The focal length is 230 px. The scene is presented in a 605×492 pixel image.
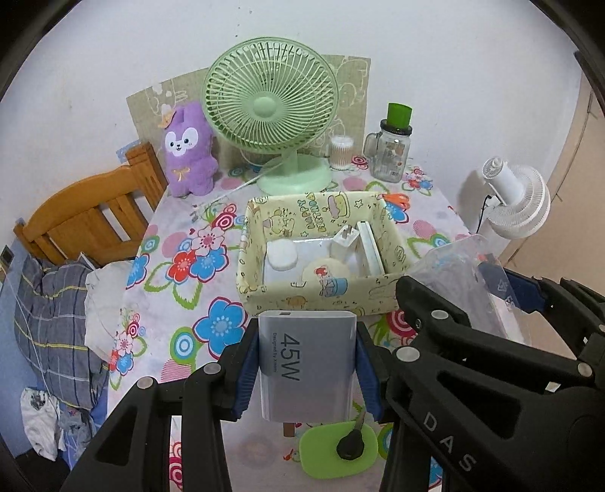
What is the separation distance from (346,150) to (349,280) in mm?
386

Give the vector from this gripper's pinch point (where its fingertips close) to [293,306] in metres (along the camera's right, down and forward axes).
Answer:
(-0.012, 0.011, 0.125)

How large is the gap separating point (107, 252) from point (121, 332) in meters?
0.616

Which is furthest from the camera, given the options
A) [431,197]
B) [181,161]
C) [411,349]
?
[431,197]

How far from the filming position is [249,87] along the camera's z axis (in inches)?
9.81

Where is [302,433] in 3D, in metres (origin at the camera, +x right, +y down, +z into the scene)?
(-0.004, 0.201, 0.223)

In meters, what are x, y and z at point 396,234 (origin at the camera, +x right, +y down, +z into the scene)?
(0.113, -0.037, 0.273)

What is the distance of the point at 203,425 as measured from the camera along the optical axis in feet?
0.150

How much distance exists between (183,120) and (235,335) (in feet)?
1.554

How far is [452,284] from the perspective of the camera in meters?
0.109

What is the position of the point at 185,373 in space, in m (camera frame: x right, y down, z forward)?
(-0.167, 0.151, 0.266)

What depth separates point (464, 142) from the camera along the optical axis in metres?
0.552

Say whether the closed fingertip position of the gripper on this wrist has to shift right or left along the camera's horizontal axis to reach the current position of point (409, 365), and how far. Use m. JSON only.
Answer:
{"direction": "right", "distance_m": 0.029}

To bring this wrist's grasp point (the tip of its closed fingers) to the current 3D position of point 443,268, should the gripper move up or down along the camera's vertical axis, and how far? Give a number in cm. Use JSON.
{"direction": "up", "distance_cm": 3.3}

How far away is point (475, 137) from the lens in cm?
53.1

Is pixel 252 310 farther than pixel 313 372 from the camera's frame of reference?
Yes

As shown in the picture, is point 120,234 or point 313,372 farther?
point 120,234

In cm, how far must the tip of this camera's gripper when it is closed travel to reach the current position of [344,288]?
11.1

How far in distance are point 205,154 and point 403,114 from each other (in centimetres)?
43.5

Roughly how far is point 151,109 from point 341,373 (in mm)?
647

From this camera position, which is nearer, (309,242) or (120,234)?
(309,242)

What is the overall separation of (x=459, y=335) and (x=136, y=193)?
78.3 cm

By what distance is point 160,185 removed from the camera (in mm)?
517

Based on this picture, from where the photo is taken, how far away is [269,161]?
523 mm

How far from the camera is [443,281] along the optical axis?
111 millimetres

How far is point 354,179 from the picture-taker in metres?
0.508

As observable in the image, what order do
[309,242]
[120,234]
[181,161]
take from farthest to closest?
[120,234]
[181,161]
[309,242]
